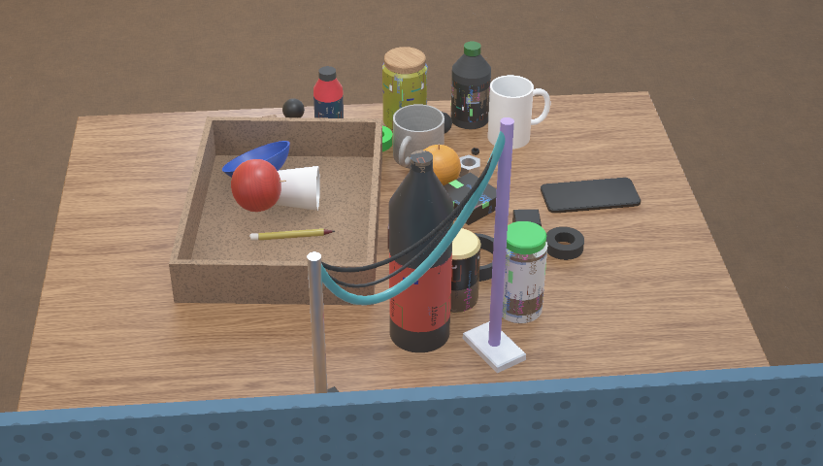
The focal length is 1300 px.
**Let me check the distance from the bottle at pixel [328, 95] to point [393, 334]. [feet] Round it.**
2

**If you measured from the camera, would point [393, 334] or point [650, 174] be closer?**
point [393, 334]

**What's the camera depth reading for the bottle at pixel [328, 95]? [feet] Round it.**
7

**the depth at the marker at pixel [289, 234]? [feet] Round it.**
7

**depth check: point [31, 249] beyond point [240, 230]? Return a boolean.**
True

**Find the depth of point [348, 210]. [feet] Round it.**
7

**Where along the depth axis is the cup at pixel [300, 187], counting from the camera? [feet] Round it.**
7

